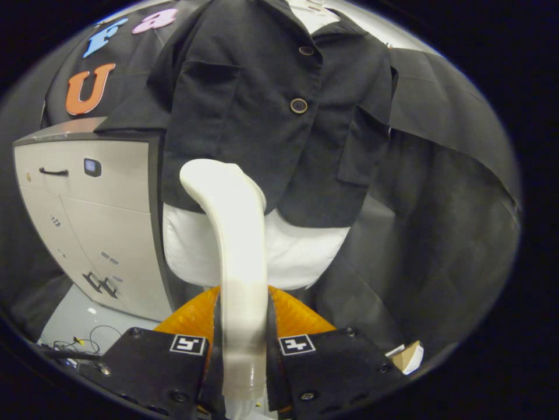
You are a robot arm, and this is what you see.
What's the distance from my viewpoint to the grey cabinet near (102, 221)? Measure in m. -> ~0.244 m.
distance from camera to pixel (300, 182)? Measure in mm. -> ~279 mm.
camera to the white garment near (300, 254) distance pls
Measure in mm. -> ~346 mm.
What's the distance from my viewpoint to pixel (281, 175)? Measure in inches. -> ~10.2 in.
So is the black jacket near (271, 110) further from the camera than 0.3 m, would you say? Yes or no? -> No.
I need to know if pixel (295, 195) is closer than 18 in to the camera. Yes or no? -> Yes.
